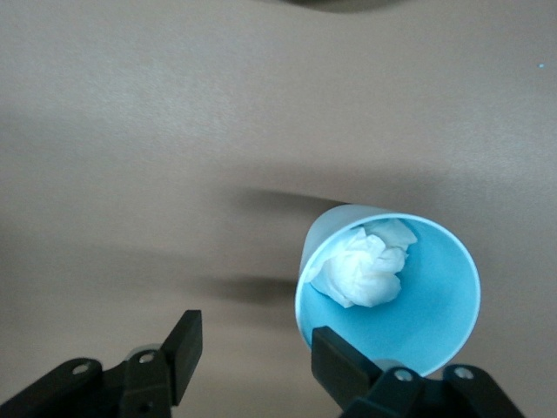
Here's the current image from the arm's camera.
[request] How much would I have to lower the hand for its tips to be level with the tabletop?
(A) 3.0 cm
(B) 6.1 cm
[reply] (B)
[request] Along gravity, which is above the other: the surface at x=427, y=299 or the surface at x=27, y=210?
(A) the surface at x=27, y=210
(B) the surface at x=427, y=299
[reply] (B)
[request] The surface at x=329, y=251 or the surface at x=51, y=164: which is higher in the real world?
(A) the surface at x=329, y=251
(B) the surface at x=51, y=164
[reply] (A)
